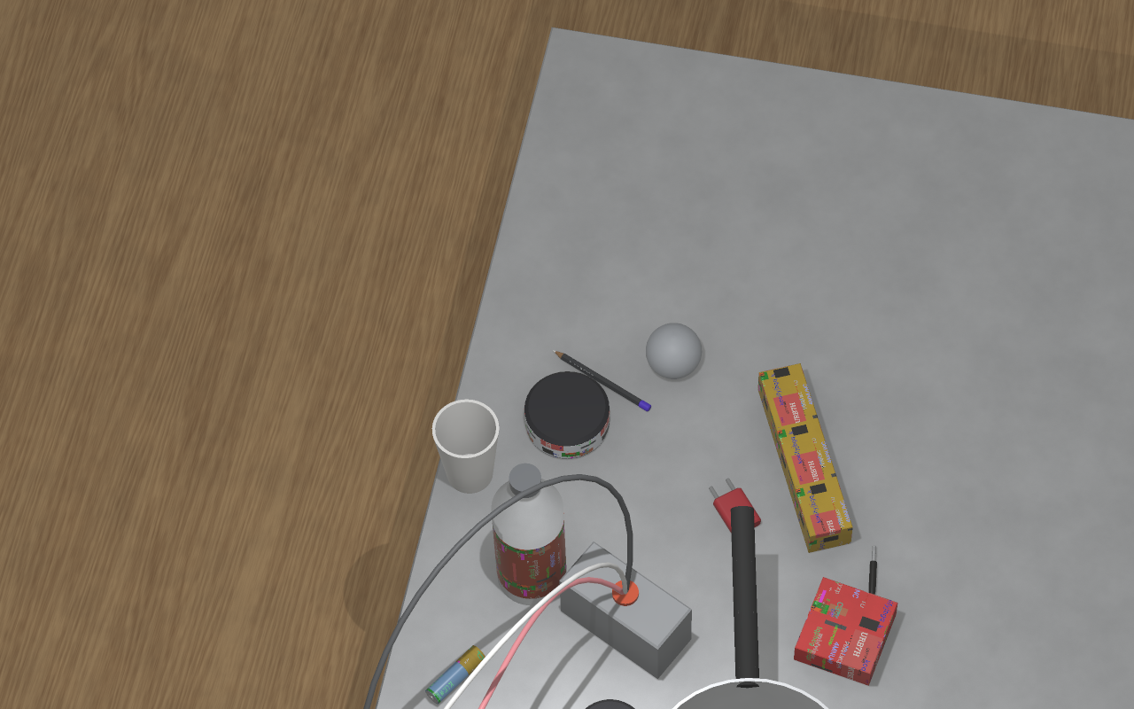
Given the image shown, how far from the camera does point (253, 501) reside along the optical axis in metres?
4.161

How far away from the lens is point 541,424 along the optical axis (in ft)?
10.898

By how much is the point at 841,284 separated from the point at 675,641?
45.9 centimetres

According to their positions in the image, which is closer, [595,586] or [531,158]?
[595,586]

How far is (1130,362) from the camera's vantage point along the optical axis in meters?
3.383

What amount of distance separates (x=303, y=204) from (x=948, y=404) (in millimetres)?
1275

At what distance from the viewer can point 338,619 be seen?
13.375ft

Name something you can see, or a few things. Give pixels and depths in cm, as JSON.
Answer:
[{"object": "box", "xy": [845, 631], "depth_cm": 320.8}, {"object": "plug", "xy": [873, 572], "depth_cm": 326.3}]

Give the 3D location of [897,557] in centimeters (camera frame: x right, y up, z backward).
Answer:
(32.4, -19.9, -327.8)

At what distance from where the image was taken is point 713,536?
329.4cm

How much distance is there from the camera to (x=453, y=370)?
424.9 cm

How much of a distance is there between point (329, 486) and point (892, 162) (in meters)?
0.988

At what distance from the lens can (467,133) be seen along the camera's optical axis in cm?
443.0

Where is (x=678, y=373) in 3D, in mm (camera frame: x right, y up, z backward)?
(111, -19, -3351)

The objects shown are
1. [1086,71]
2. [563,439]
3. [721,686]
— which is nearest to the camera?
[721,686]

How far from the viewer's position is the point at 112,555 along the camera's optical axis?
412.8 cm

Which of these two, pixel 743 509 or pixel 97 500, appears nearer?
pixel 743 509

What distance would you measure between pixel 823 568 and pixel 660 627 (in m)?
0.200
